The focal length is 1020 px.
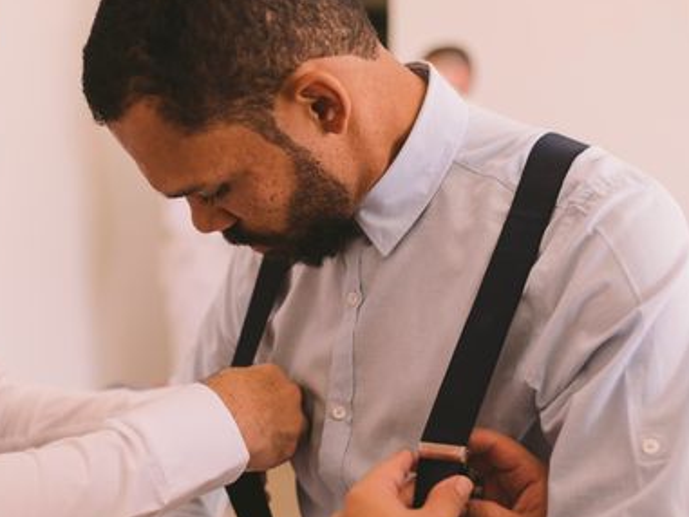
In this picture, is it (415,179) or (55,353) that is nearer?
(415,179)

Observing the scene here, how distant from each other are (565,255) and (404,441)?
0.28m

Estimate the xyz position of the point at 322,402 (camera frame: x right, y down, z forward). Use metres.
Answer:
(-0.03, 0.17, 1.21)

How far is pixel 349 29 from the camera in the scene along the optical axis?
3.73 ft

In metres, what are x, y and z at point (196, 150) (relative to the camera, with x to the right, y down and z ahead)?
(-0.16, -0.12, 1.11)

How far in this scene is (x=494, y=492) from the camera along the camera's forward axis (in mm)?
1077

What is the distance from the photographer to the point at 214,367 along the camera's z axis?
143 centimetres

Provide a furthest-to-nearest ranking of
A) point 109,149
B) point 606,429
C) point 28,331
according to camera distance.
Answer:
point 109,149, point 28,331, point 606,429

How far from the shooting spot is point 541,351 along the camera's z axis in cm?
101

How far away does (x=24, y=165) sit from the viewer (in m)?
3.48

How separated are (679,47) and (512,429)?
379cm

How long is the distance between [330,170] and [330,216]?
0.18 ft

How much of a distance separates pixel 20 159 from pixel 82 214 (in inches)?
22.6

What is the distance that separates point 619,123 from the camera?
4.57m

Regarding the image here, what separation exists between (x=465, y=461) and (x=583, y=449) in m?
0.12

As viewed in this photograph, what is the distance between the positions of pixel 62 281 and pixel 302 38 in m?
2.90

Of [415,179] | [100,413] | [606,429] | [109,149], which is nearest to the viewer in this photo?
[606,429]

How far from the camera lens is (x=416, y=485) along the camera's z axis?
101cm

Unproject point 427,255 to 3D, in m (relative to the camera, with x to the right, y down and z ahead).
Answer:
(0.09, 0.00, 1.14)

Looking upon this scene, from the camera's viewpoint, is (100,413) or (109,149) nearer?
(100,413)

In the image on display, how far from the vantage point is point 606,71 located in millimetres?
4551

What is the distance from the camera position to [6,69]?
3299 mm

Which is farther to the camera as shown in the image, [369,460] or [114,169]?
[114,169]
